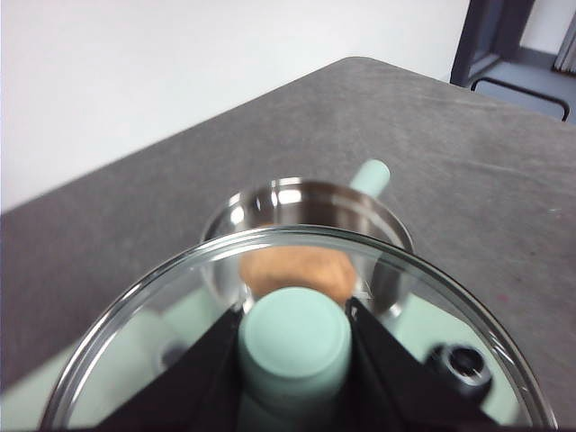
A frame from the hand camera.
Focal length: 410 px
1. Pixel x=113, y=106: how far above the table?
Approx. 8.0 cm.
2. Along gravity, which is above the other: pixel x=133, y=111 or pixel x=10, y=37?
Pixel x=10, y=37.
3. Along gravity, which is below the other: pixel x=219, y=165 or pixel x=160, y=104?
Pixel x=219, y=165.
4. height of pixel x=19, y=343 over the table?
Approx. 0.0 cm.
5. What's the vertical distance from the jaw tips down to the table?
Approx. 25.4 cm.
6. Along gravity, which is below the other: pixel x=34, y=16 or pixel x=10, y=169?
Pixel x=10, y=169.
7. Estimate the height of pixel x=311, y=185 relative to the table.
Approx. 13.8 cm.
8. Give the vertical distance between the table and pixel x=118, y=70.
Approx. 12.6 cm.
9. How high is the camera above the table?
Approx. 35.9 cm.
